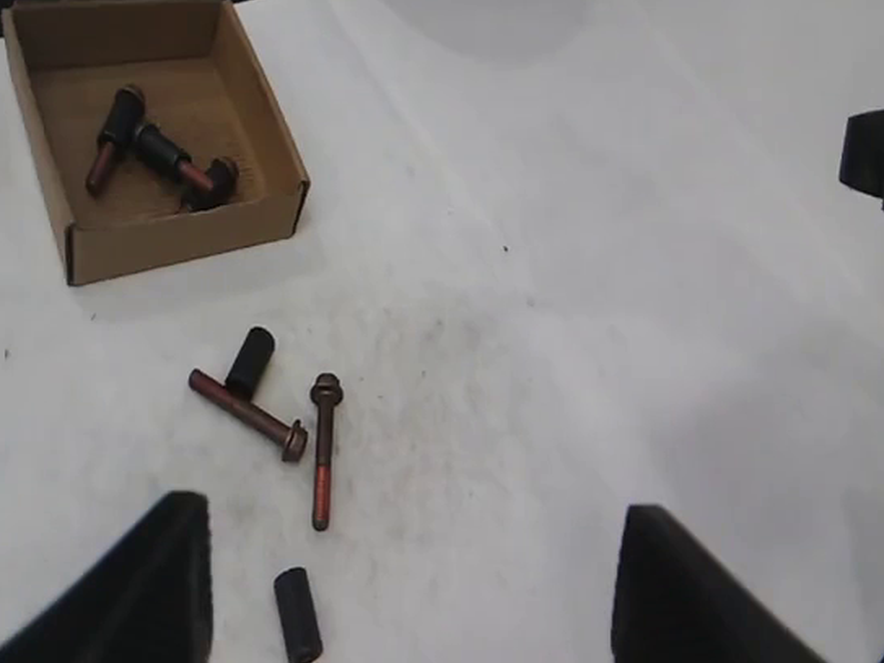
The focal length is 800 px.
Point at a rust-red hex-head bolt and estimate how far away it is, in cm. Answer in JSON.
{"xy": [127, 105], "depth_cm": 47.6}
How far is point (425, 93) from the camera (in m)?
0.60
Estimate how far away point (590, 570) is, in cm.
41.3
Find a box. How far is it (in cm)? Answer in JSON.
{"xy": [183, 48], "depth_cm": 53.1}
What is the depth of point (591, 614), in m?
0.40
